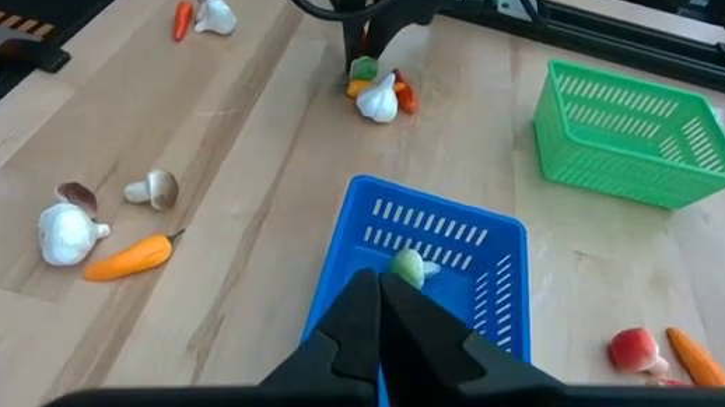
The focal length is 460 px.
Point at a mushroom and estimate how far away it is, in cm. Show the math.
Pixel: (156, 190)
Edges: (133, 182), (176, 194)
Apparent span = √((176 − 133)² + (194 − 182)²) = 45 px
Real span ≈ 3.2 cm
Distance = focal length × real span / apparent span = 460 × 3.2 / 45 = 32.7 cm
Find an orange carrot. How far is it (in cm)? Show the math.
Pixel: (150, 252)
Edges: (91, 280), (172, 242)
Apparent span = √((172 − 91)² + (280 − 242)²) = 89 px
Real span ≈ 5.2 cm
Distance = focal length × real span / apparent span = 460 × 5.2 / 89 = 26.9 cm
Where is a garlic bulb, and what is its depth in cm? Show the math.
Pixel: (377, 100)
Edges: (363, 114), (395, 94)
Apparent span = √((395 − 363)² + (114 − 94)²) = 38 px
Real span ≈ 3.2 cm
Distance = focal length × real span / apparent span = 460 × 3.2 / 38 = 38.7 cm
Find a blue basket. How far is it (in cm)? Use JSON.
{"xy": [395, 218], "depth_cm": 29.9}
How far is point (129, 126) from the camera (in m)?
0.36
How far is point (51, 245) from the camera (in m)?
0.27
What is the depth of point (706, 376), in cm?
29.3
